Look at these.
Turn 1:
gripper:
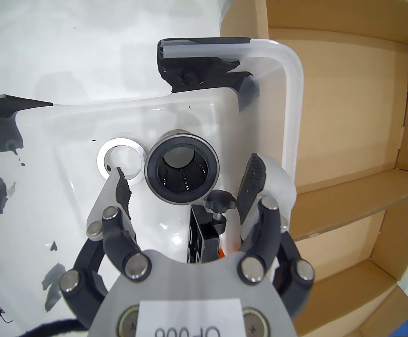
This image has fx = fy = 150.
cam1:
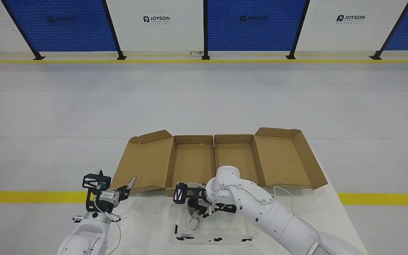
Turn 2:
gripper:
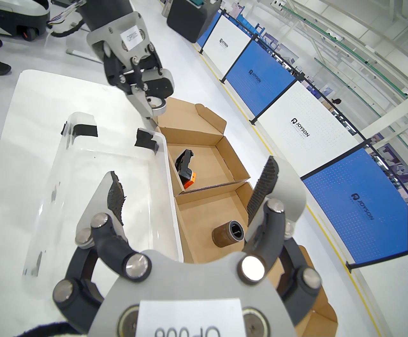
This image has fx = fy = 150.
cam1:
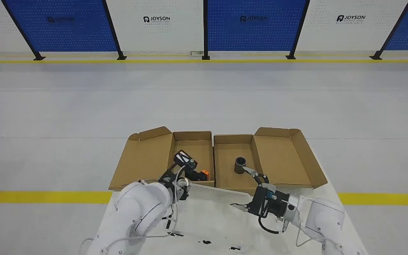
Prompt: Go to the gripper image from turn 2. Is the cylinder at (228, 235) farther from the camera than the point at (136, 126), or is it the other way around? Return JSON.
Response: {"value": "point at (136, 126)"}

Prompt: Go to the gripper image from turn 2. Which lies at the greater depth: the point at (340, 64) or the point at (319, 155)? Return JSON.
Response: {"value": "point at (340, 64)"}

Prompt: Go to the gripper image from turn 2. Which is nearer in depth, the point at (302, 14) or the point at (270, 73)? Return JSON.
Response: {"value": "point at (270, 73)"}

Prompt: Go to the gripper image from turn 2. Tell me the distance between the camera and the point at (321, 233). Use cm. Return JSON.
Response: {"value_cm": 204.5}

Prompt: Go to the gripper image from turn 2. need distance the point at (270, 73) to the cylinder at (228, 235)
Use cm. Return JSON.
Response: {"value_cm": 335.5}

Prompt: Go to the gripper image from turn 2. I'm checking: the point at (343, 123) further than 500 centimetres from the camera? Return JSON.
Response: {"value": false}

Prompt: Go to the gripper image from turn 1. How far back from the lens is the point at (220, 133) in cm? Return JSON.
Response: {"value_cm": 17.0}

